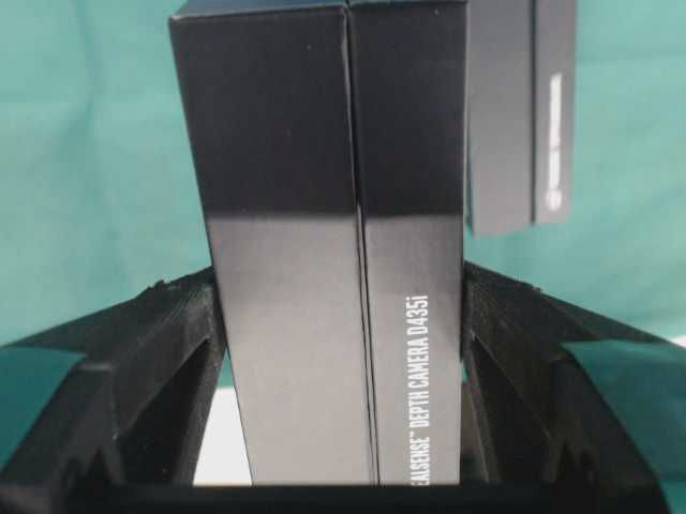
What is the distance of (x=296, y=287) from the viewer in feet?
0.47

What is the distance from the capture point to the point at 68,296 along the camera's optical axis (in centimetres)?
45.0

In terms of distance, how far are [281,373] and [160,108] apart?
0.925 feet

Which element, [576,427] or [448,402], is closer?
[576,427]

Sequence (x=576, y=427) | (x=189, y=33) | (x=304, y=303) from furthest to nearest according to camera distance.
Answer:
(x=304, y=303) > (x=189, y=33) > (x=576, y=427)

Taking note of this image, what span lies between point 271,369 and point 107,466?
0.06 metres

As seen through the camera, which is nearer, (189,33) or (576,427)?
(576,427)

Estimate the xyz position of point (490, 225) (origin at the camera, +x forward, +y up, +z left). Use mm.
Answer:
(369, 14, -86)

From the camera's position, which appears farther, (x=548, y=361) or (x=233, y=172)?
(x=233, y=172)

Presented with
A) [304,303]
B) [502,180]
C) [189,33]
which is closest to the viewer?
[189,33]

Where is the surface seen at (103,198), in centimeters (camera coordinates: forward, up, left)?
(42.0, 3.3, 14.1)

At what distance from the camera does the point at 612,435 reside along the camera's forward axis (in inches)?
3.46

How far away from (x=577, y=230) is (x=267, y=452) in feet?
1.24

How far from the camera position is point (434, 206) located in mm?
136

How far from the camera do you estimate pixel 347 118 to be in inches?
5.02

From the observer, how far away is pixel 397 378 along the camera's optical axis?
6.11 inches

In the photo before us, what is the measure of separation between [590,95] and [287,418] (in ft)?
1.16

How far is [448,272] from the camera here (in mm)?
143

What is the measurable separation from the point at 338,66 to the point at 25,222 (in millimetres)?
353

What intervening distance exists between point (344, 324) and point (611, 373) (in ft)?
0.21

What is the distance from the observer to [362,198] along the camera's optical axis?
13.5 cm

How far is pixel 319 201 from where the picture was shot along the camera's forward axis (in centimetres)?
13.5

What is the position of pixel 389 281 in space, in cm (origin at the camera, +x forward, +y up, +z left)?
(14.4, -0.6, -1.2)
